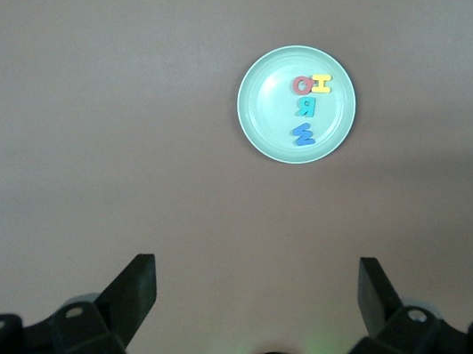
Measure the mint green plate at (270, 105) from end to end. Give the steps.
Real span ≈ 19.9 cm
Edges: (296, 45), (296, 163)
Apparent span = 163 - 45 = 118 px
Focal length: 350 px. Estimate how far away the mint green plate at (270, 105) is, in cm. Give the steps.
Depth = focal length * real span / apparent span = 350 * 19.9 / 118 = 59.0 cm
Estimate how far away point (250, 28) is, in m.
0.588
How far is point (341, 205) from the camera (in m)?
0.637
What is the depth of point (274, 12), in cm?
58.2
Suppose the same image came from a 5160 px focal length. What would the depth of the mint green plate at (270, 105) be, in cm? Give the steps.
Depth = focal length * real span / apparent span = 5160 * 19.9 / 118 = 870.2 cm
